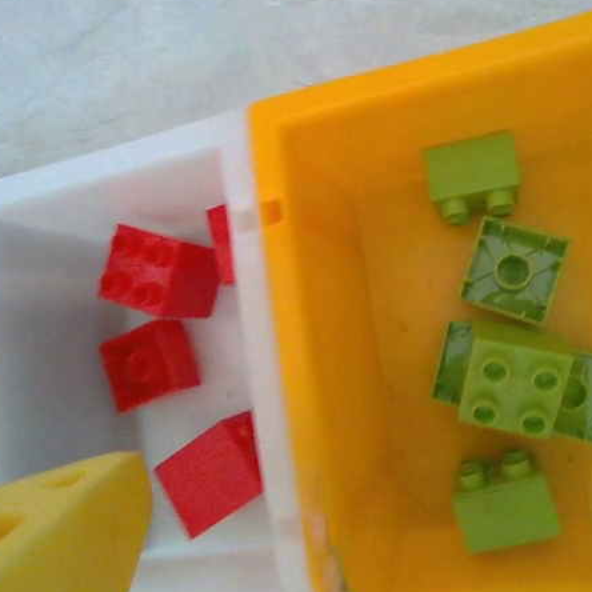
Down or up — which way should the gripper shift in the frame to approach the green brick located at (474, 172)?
up
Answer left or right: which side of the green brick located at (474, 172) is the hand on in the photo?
left
